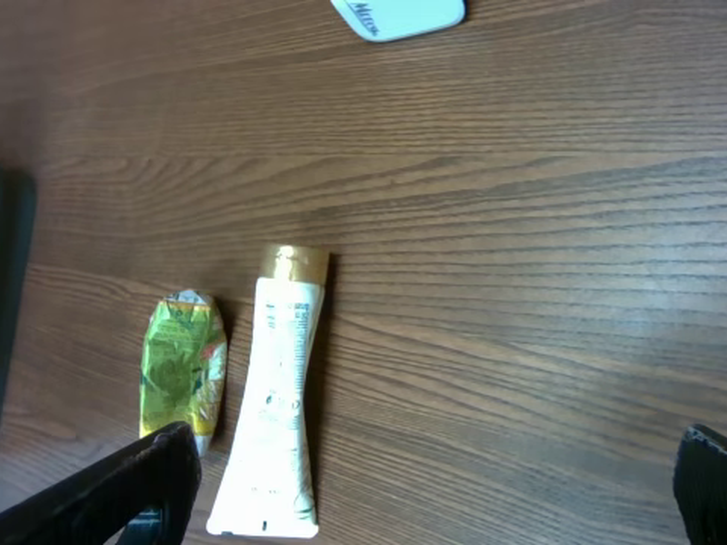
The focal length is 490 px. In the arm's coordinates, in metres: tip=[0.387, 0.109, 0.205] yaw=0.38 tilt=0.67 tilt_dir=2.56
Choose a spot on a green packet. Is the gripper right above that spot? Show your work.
Green packet: pixel (185, 342)
Where the gripper would land: (586, 366)
Gap right in the image ≈ -0.292 m
Gap up in the image ≈ 0.008 m
Image right, in the arm's axes = (cos(yaw), sin(yaw)) = (cos(0.38), sin(0.38)) = (0.929, 0.371)
Image up, in the arm's axes = (-sin(yaw), cos(yaw)) = (-0.371, 0.929)
Move = gap right × image right + gap up × image up = -0.292 × (0.929, 0.371) + 0.008 × (-0.371, 0.929) = (-0.274, -0.101) m
New position = tip + move = (0.387, 0.109) + (-0.274, -0.101) = (0.113, 0.008) m
Distance to move = √((-0.274)² + (-0.101)²) = 0.292 m
Lined up (within 0.02 m)? 0.292 ≥ 0.02, so no
